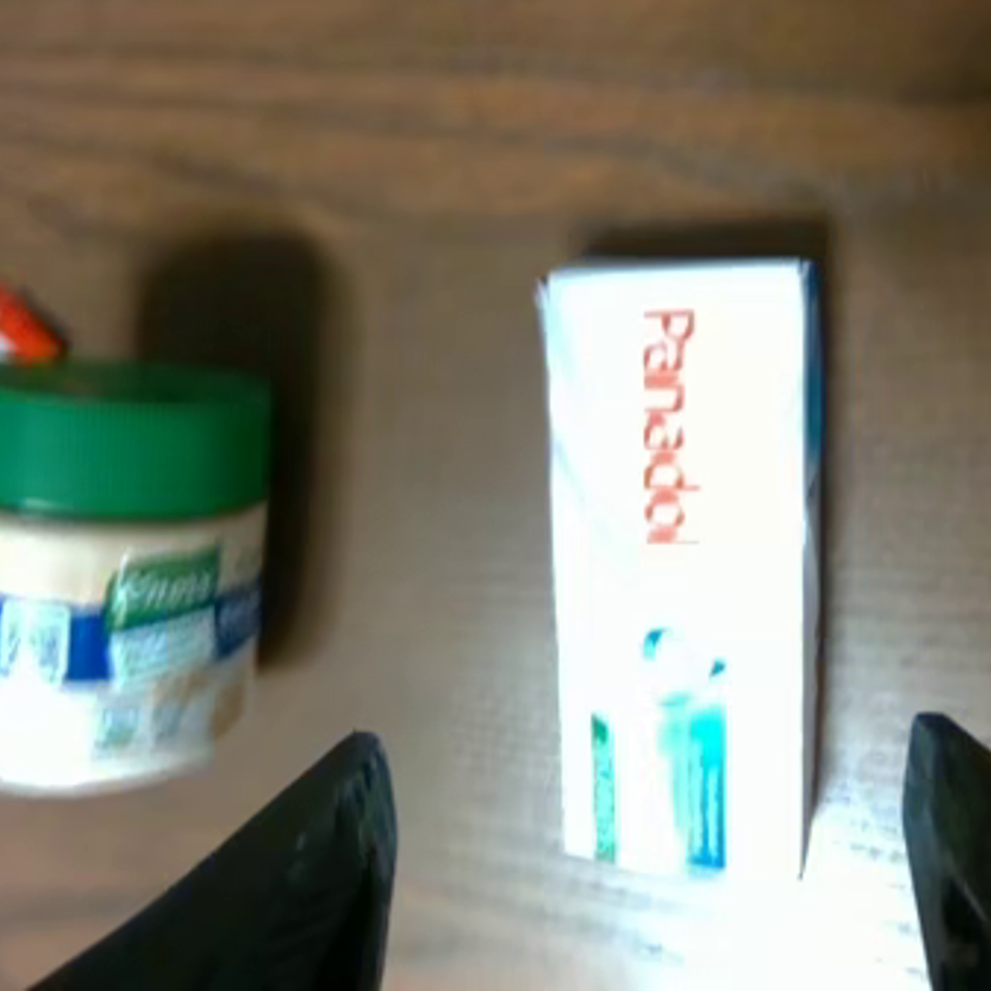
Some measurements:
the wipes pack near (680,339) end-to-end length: 0.121 meters
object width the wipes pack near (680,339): 0.051 meters
